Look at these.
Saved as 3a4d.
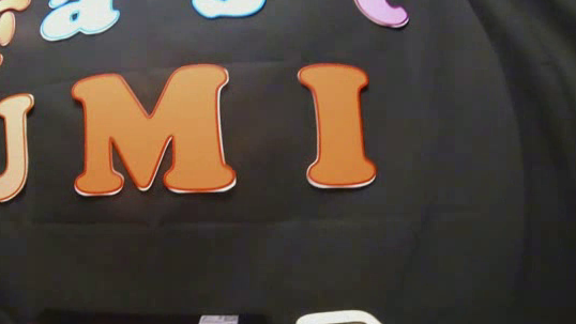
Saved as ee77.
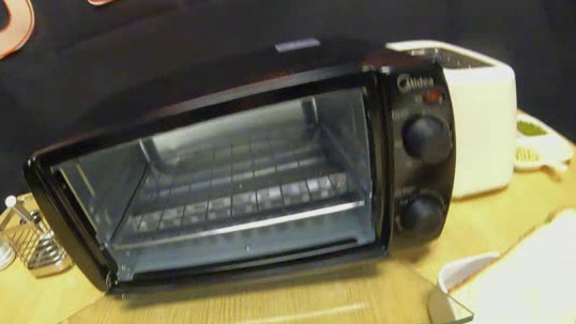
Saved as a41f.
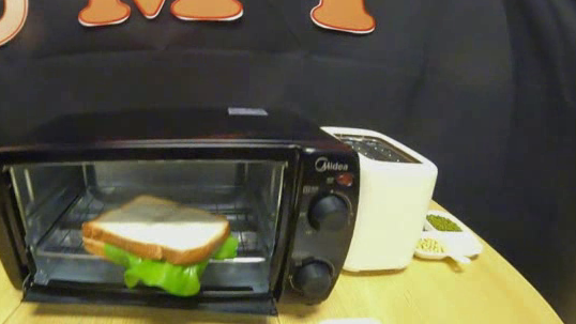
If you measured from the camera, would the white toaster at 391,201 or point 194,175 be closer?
the white toaster at 391,201
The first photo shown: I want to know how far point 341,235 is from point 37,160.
approximately 67.9 cm
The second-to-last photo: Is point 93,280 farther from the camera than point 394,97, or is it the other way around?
point 93,280
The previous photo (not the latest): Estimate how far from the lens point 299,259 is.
approximately 28.5 cm
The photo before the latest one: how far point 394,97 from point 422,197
approximately 9.2 cm
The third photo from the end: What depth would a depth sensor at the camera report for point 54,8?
approximately 68.6 cm
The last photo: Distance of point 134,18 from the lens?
approximately 61.1 cm
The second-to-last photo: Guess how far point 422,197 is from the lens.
approximately 26.2 cm
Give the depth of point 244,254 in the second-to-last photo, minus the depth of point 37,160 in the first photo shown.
-32.7 cm
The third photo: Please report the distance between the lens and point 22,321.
approximately 22.9 cm
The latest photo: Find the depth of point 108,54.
approximately 62.0 cm
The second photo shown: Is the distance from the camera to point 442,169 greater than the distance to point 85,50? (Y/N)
N
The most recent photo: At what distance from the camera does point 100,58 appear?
approximately 61.8 cm
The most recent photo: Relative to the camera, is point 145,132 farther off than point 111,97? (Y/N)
N
